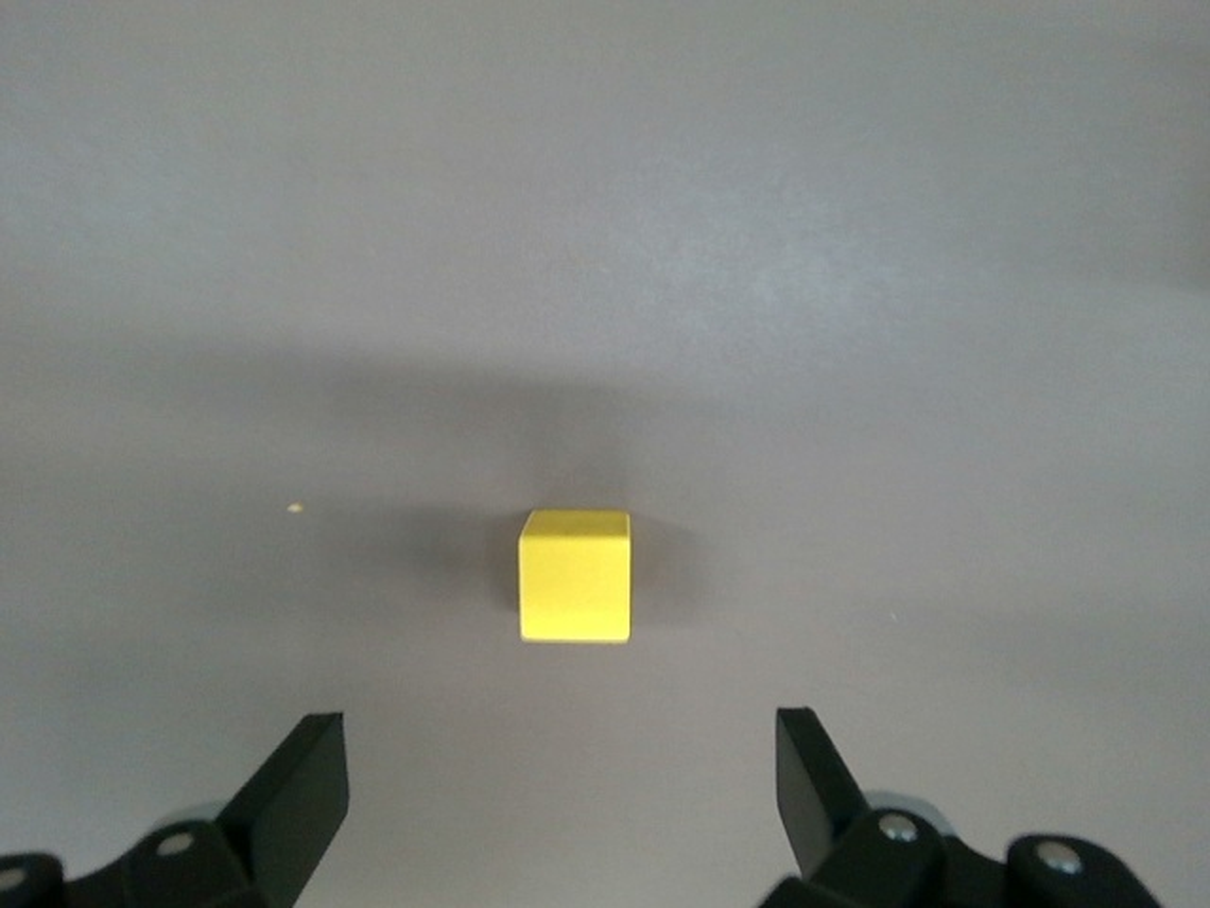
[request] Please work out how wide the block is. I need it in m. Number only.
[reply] 0.048
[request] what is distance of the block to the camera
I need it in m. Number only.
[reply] 0.313
